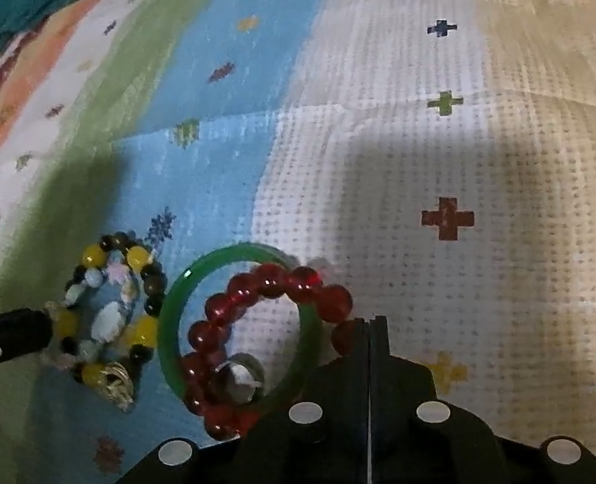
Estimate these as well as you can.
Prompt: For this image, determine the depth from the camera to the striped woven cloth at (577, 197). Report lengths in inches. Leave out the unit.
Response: 5.3

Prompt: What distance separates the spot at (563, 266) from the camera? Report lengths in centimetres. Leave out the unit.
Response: 12.6

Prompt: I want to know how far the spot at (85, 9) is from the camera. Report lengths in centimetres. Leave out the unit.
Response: 45.1

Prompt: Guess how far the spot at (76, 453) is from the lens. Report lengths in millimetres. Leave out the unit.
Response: 165

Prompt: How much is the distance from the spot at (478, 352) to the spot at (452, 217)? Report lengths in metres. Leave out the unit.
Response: 0.053

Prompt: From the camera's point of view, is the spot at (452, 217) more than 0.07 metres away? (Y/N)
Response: Y

